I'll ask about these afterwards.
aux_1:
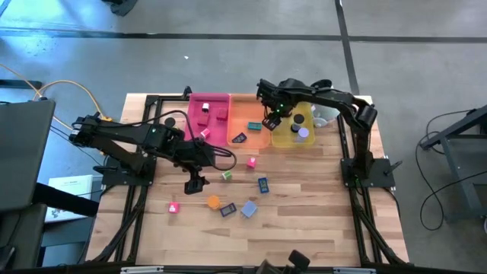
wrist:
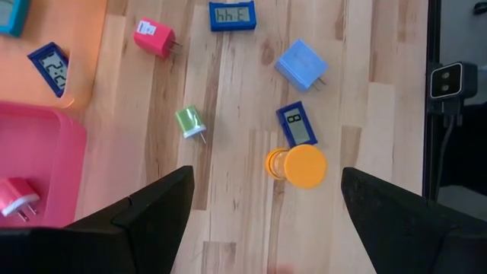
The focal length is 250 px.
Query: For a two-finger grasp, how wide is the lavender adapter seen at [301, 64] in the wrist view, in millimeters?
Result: 55 millimetres.
